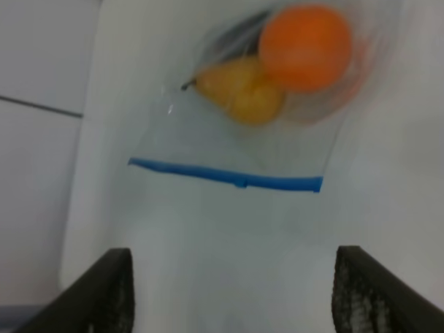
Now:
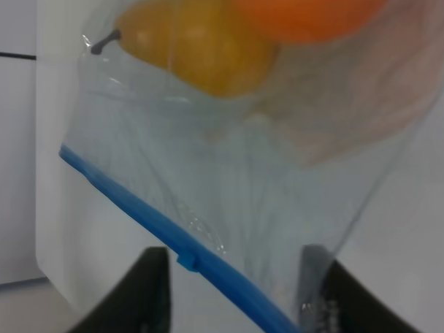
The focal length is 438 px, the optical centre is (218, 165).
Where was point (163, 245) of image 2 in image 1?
[185, 238]
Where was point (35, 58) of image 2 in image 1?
[81, 115]
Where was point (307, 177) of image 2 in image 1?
[291, 172]
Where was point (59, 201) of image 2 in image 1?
[91, 226]
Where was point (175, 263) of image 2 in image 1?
[194, 249]
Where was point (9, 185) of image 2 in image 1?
[44, 216]
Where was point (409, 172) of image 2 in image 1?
[347, 159]
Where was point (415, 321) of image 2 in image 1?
[351, 243]
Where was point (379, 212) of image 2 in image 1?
[332, 184]
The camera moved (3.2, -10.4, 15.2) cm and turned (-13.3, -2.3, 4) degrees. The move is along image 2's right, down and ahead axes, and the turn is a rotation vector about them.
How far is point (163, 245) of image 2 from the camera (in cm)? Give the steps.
Match in image 1: (185, 238)
Lens distortion: small
Without the rotation = (185, 238) rotated by (13.3, 2.3, -4) degrees = (205, 137)
Shift in y = 137 - 245 = -108 px
Pixels from centre = 137 - 165 = -28 px
Depth = (focal length · move down - pixels from centre · move ahead) / shift = (438 · (-10.4) - (-28) · 15.2) / (-108) = (-4555.2 - (-425.6)) / (-108) = -4129.6 / (-108) = 38.2 cm
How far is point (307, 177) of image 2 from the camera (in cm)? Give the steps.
Match in image 1: (291, 172)
Lens distortion: small
Without the rotation = (291, 172) rotated by (13.3, 2.3, -4) degrees = (308, 63)
Shift in y = 63 - 177 = -114 px
Pixels from centre = 63 - 165 = -102 px
Depth = (focal length · move down - pixels from centre · move ahead) / shift = (438 · (-10.4) - (-102) · 15.2) / (-114) = (-4555.2 - (-1550.4)) / (-114) = -3004.8 / (-114) = 26.4 cm
